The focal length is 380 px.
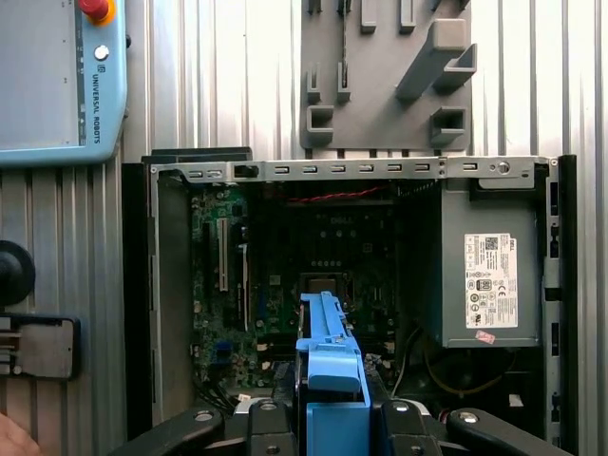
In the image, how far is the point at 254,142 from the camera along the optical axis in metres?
0.464

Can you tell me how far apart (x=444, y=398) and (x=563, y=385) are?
6.54 inches

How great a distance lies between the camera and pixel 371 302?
1.471 feet

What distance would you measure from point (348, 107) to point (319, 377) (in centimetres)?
39.0

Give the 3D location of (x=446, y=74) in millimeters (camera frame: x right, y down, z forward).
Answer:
(162, -178, 422)

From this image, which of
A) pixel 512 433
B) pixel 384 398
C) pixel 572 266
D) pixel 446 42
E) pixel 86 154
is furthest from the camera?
pixel 86 154

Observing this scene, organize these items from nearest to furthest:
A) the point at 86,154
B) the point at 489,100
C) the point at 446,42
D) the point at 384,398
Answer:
the point at 384,398
the point at 446,42
the point at 86,154
the point at 489,100

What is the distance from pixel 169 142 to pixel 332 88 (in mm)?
211

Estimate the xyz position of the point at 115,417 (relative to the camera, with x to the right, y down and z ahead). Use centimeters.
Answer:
(-23.9, 23.6, 47.2)

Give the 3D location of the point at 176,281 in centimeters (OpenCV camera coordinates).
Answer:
(-12.6, 4.9, 36.9)

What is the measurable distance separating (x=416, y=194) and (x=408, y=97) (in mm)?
138

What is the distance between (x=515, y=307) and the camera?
305 mm

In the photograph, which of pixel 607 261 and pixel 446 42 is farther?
pixel 607 261

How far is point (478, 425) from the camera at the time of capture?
0.101 meters

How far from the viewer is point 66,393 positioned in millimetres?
473

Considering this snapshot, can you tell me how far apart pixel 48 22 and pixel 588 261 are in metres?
0.706

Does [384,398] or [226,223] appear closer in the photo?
[384,398]

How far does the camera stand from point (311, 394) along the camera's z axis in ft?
0.421

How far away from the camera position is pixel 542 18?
0.457m

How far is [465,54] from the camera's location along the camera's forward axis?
43.1cm

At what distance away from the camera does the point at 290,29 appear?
1.519 feet

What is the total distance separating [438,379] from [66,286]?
46.3cm

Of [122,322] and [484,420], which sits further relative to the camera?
[122,322]
